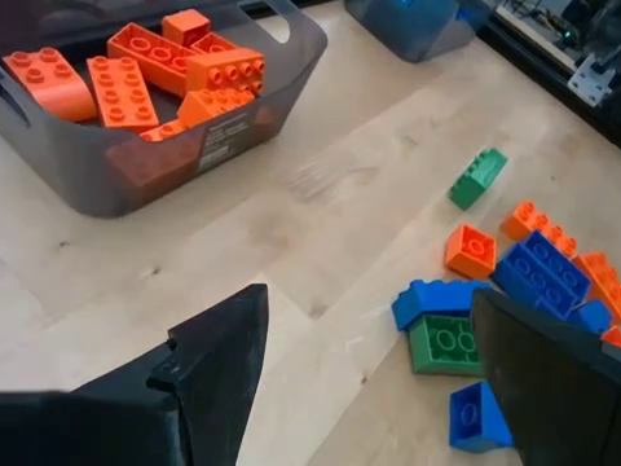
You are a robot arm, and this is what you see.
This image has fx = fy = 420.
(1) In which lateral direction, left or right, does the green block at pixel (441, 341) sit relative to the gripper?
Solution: right
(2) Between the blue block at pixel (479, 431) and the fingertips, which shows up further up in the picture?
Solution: the fingertips
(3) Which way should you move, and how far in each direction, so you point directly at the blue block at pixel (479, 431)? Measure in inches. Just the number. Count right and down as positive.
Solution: 2.8, 5.0
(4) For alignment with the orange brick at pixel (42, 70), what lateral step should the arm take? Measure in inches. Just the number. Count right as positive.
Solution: -7.6
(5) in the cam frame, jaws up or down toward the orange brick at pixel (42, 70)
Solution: up
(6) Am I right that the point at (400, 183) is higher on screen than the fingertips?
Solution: yes
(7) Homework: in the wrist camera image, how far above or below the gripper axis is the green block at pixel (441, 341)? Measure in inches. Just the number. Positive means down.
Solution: 4.0
